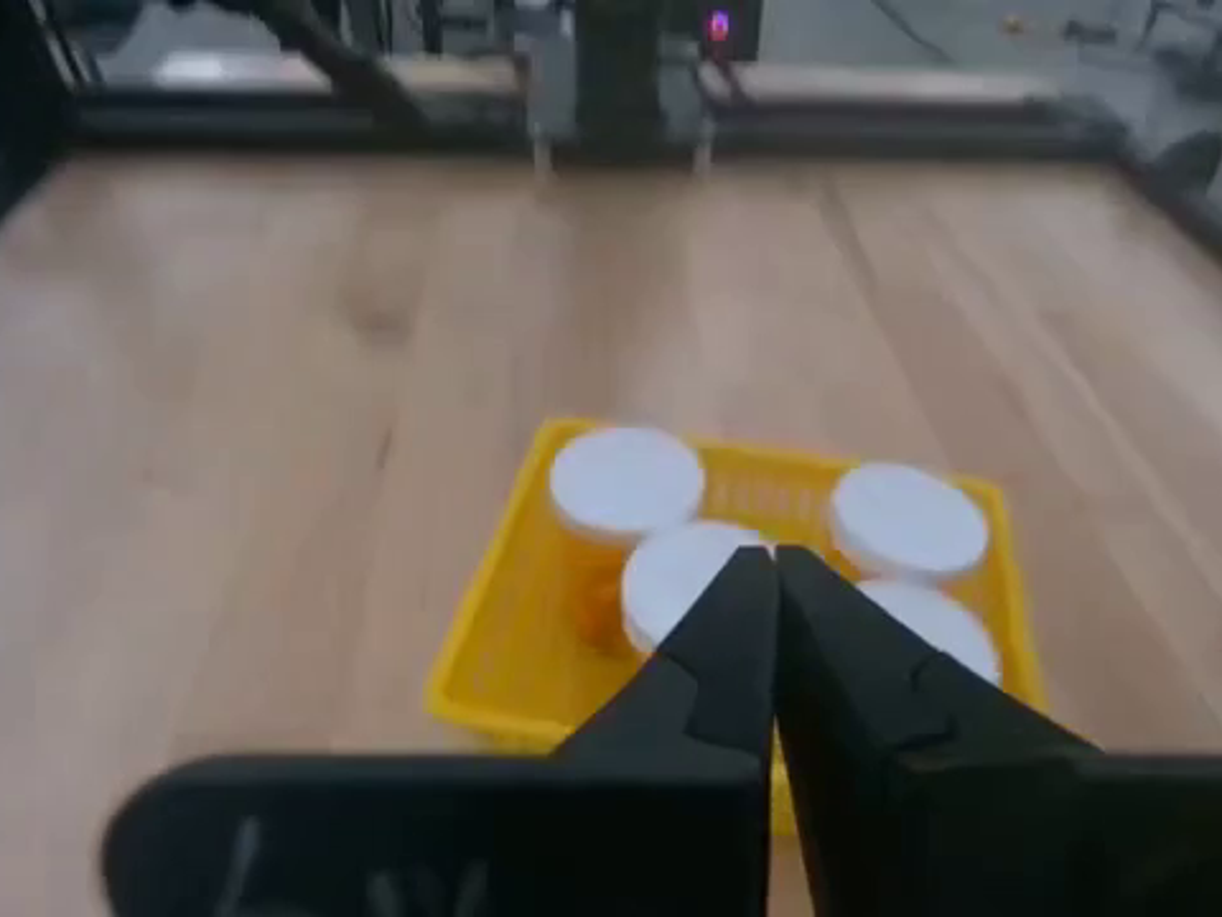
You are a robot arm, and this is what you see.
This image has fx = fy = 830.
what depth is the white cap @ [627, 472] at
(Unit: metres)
0.246
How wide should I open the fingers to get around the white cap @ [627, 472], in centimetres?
4.4
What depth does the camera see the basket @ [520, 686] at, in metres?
0.233
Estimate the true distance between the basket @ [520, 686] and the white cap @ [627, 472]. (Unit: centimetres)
6.8
